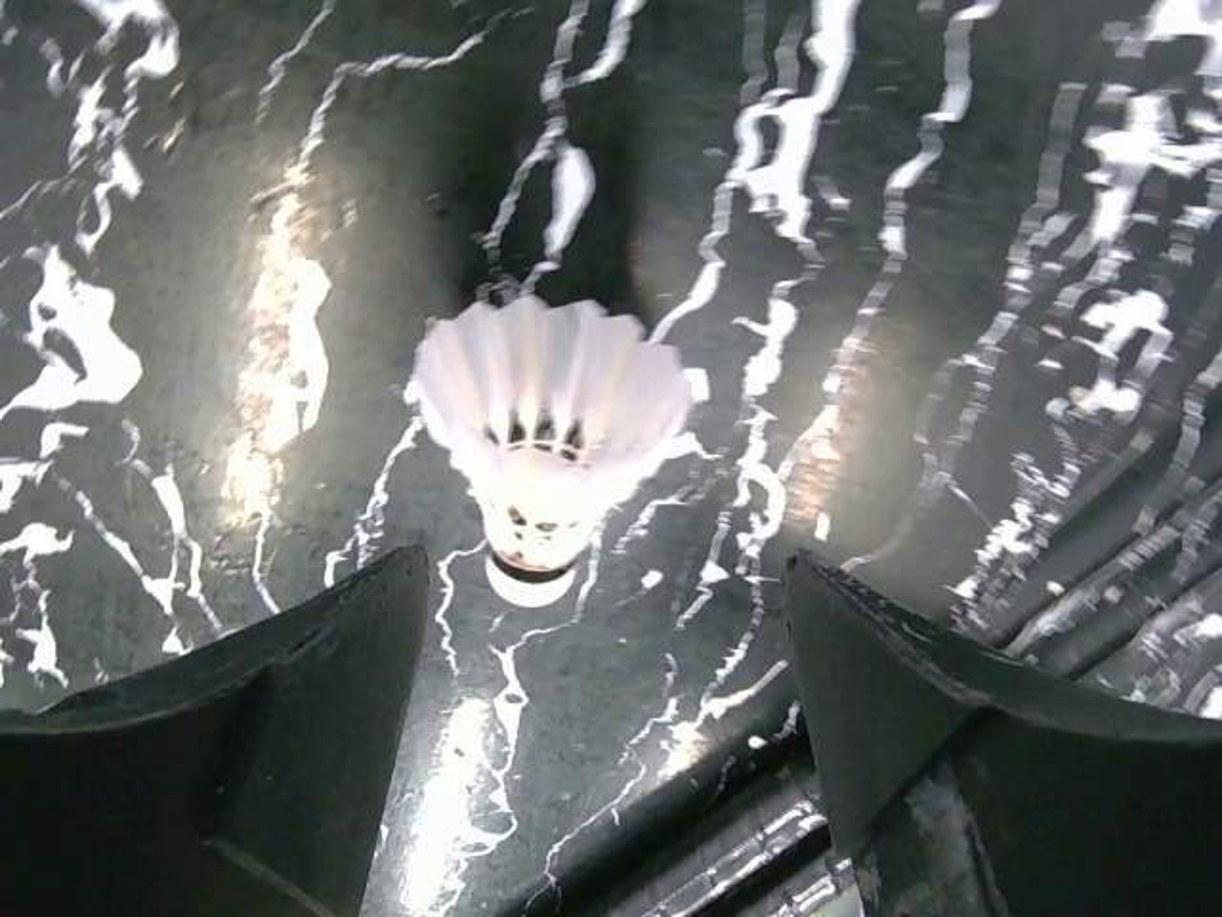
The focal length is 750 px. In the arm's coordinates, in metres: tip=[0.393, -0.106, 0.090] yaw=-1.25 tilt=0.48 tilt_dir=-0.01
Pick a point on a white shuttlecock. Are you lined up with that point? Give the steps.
White shuttlecock: pixel (558, 409)
Where the gripper would land: (577, 471)
Offset right in the picture ≈ -0.004 m
Offset up in the picture ≈ 0.014 m
Picture right, in the arm's axes = (cos(yaw), sin(yaw)) = (cos(-1.25), sin(-1.25)) = (0.315, -0.949)
Picture up, in the arm's axes = (-sin(yaw), cos(yaw)) = (0.949, 0.315)
Move = offset right · picture right + offset up · picture up = -0.004 · (0.315, -0.949) + 0.014 · (0.949, 0.315) = (0.012, 0.008) m
Target = tip + move = (0.393, -0.106) + (0.012, 0.008) = (0.405, -0.098) m
Length of the move = √(0.012² + 0.008²) = 0.014 m
Lined up (within 0.02 m)? 0.014 < 0.02, so yes
